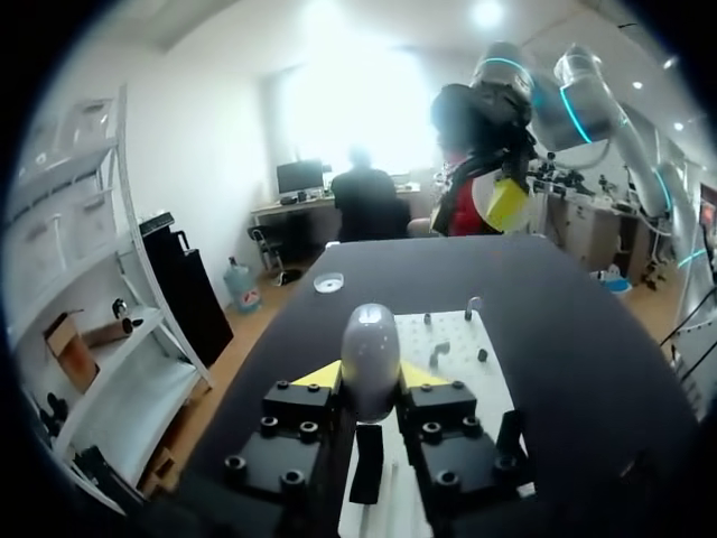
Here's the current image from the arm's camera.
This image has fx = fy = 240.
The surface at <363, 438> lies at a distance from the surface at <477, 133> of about 308 millimetres.
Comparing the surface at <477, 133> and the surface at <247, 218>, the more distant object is the surface at <247, 218>.
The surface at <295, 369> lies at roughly 281 millimetres from the camera.
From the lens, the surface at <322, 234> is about 2588 millimetres away.
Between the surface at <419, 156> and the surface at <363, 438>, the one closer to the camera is the surface at <363, 438>.
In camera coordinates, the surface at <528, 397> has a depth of 183 millimetres.
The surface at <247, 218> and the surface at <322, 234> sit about 865 millimetres from each other.
